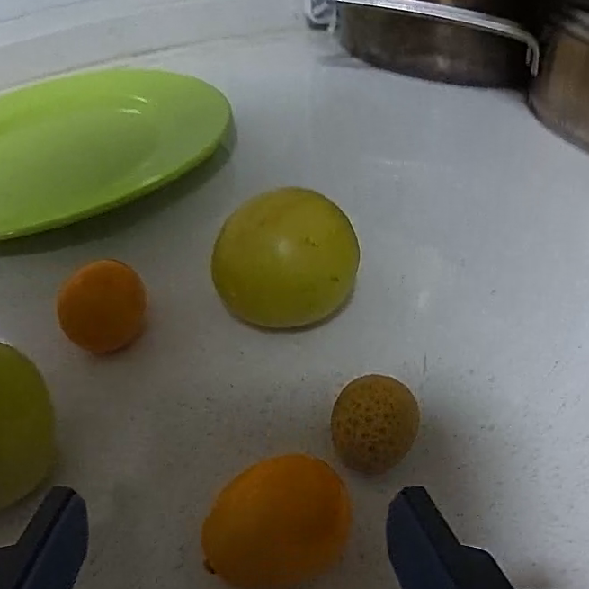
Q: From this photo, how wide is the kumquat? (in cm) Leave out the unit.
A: 4
